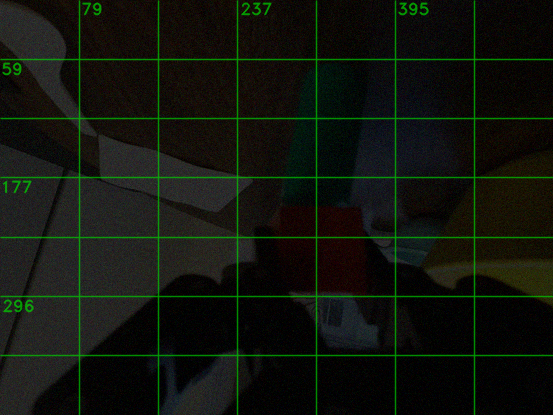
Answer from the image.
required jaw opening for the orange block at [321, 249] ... 30 millimetres
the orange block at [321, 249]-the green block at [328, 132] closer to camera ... the orange block
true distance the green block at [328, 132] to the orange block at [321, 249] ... 55 millimetres
